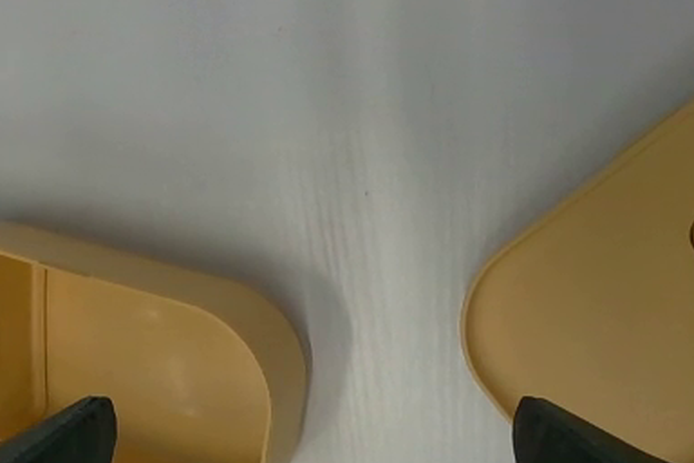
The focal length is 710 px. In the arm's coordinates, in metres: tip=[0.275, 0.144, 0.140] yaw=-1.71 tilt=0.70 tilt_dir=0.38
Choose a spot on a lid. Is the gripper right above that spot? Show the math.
Lid: at (693, 313)
Spot straight below the gripper: (450, 284)
Error right in the image ≈ 0.081 m
Error up in the image ≈ -0.003 m
Image right, in the arm's axes = (cos(yaw), sin(yaw)) = (cos(-1.71), sin(-1.71)) = (-0.139, -0.990)
Image up, in the arm's axes = (-sin(yaw), cos(yaw)) = (0.990, -0.139)
Move = error right × image right + error up × image up = 0.081 × (-0.139, -0.990) + (-0.003) × (0.990, -0.139) = (-0.014, -0.080) m
Goal = tip + move = (0.275, 0.144) + (-0.014, -0.080) = (0.261, 0.064) m
Length of the move = √((-0.014)² + (-0.080)²) = 0.081 m
Lined up (within 0.02 m)? 0.081 ≥ 0.02, so no
